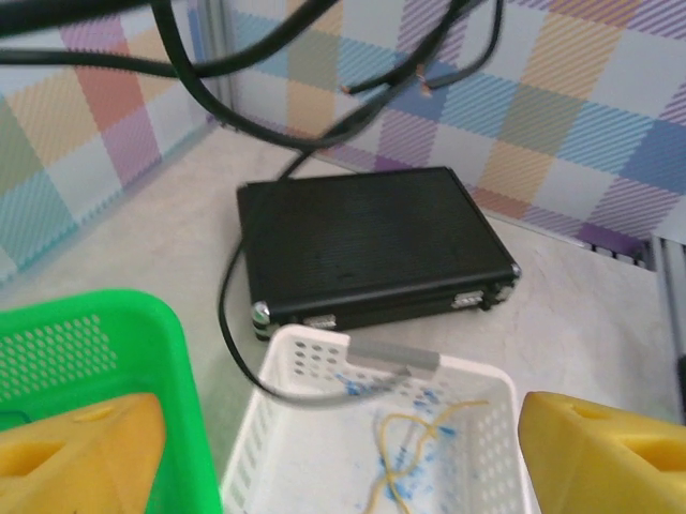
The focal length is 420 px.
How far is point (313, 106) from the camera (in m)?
0.714
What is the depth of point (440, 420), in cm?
40.5
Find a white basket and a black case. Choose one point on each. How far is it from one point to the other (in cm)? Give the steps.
White basket: pixel (298, 460), depth ≈ 37.4 cm
Black case: pixel (370, 248), depth ≈ 46.7 cm
Difference in the image plane ≈ 20.4 cm
Depth difference = 46.7 - 37.4 = 9.3 cm
Straight-line distance = √(difference in the image plane² + depth difference²) = √(20.4² + 9.3²) = 22.4 cm
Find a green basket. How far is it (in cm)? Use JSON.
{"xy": [75, 352], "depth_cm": 37.5}
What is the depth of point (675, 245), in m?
0.614
